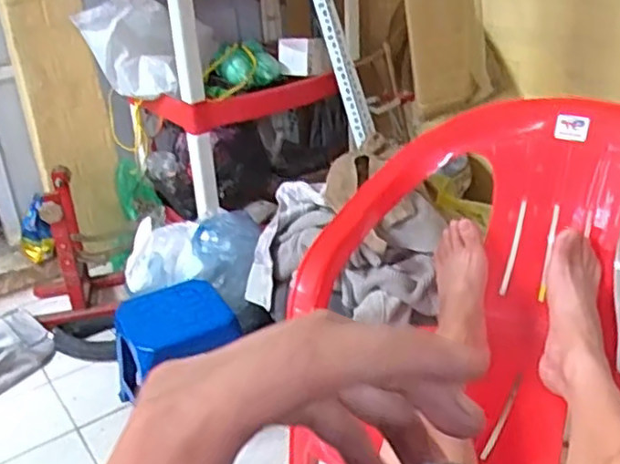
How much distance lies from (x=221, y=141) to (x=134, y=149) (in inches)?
8.53

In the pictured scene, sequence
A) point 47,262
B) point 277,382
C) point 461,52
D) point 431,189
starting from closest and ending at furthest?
point 277,382
point 461,52
point 431,189
point 47,262

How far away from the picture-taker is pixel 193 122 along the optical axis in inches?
55.82

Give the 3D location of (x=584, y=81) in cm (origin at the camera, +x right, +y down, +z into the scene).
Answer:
(55.0, -30.3, 138.2)

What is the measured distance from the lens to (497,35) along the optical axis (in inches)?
58.71

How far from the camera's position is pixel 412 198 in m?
1.269

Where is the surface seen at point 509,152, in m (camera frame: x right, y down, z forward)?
(0.285, -0.114, 0.979)

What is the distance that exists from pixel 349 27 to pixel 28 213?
950 mm

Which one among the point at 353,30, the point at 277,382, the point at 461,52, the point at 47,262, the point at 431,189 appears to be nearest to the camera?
the point at 277,382

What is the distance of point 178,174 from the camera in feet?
5.369

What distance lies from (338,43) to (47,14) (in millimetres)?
653

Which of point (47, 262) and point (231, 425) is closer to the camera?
point (231, 425)

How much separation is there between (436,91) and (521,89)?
13.51 inches

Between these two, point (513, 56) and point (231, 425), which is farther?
point (513, 56)

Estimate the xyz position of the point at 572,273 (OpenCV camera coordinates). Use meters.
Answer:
(0.348, 0.054, 0.918)

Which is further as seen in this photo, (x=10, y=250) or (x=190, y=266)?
(x=10, y=250)

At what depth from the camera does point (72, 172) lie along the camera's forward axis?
5.381 ft

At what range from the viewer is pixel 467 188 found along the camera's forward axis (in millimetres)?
1599

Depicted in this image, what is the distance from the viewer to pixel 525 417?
3.038 feet

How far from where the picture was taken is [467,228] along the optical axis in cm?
99.9

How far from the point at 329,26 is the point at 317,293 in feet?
2.482

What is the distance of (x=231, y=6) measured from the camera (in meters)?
1.736

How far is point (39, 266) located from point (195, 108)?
696 millimetres
